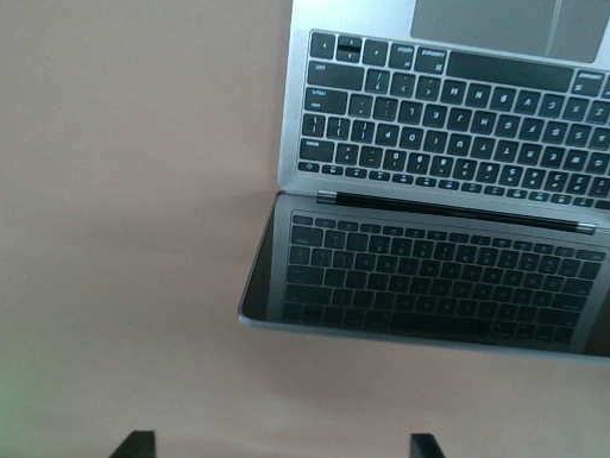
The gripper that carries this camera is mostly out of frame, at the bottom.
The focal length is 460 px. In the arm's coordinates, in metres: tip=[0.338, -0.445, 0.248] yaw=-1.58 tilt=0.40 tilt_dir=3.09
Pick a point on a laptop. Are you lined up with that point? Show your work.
Laptop: at (470, 158)
Where the gripper would land: (303, 208)
Gap right in the image ≈ 0.133 m
Gap up in the image ≈ 0.038 m
Image right, in the arm's axes = (cos(yaw), sin(yaw)) = (cos(-1.58), sin(-1.58)) = (-0.009, -1.000)
Image up, in the arm's axes = (-sin(yaw), cos(yaw)) = (1.000, -0.009)
Move = gap right × image right + gap up × image up = 0.133 × (-0.009, -1.000) + 0.038 × (1.000, -0.009) = (0.037, -0.133) m
New position = tip + move = (0.338, -0.445) + (0.037, -0.133) = (0.375, -0.578) m
Distance to move = √(0.037² + (-0.133)²) = 0.138 m
Lined up (within 0.02 m)? 0.138 ≥ 0.02, so no
